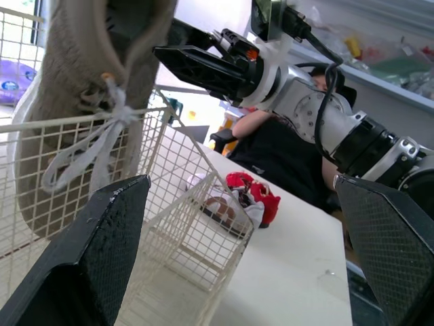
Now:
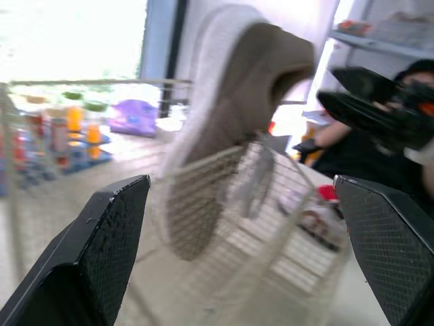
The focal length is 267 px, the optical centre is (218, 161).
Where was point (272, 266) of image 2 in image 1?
[172, 261]
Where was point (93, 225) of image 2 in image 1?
on the gripper
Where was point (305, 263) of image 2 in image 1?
[207, 255]
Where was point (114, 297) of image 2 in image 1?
on the gripper
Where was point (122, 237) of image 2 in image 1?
on the gripper
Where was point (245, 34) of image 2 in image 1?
out of view
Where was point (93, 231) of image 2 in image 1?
on the gripper
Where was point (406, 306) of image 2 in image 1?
on the gripper
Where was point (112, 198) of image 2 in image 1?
on the gripper
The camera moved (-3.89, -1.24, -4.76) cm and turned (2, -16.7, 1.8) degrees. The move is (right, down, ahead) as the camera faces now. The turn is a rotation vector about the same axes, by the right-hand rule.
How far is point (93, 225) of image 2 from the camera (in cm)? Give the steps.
In image 1: it moves with the camera, so can't triangulate
Depth by eye ≈ 6.3 cm
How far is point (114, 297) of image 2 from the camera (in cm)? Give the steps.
In image 1: it moves with the camera, so can't triangulate
Depth by eye ≈ 6.9 cm
